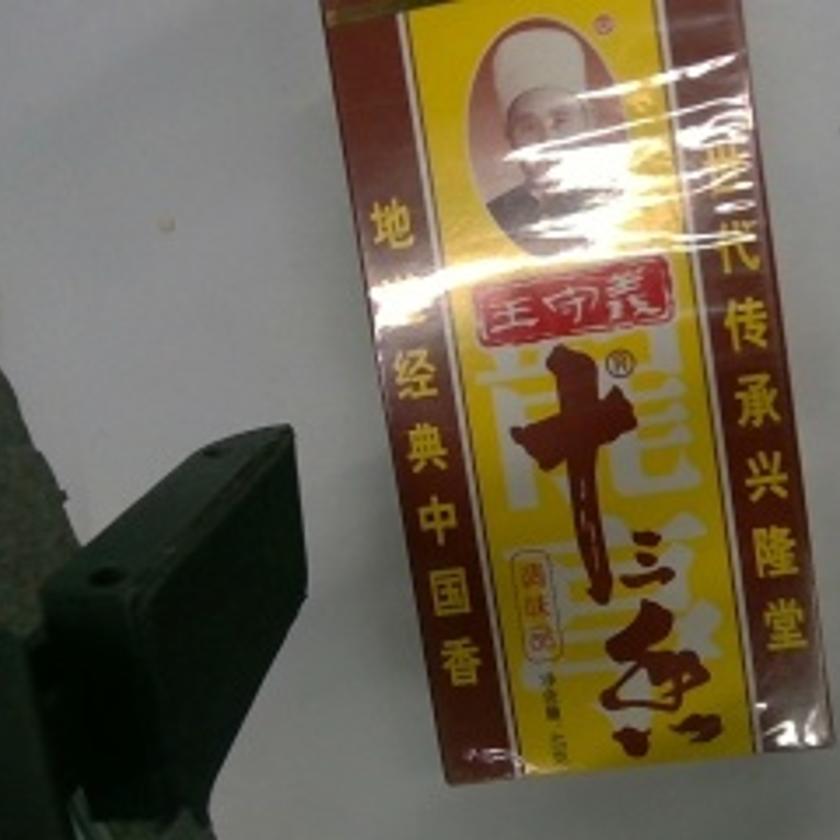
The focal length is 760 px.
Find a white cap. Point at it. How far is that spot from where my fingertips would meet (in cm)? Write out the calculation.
Where the fingertips would meet: at (590, 470), depth ≈ 11.4 cm
White cap: at (537, 57), depth ≈ 10.7 cm
Forward = object depth - fingertip depth = 10.7 - 11.4 = -0.7 cm
Right of the fingertips ≈ -0.8 cm
Down from the fingertips ≈ -5.9 cm
Straight-line distance = √(forward² + right² + down²) = √((-0.7)² + (-0.8)² + (-5.9)²) = 6.0 cm
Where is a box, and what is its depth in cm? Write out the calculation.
Location: (547, 127)
Edges: (386, 399), (781, 346)
Size in pixels = √((781 - 386)² + (399 - 346)²) = 399 px
True size ≈ 5.7 cm
Depth = focal length · true size / size in pixels = 760 · 5.7 / 399 = 10.9 cm
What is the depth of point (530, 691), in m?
0.113
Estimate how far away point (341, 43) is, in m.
0.109
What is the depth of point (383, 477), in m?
0.140
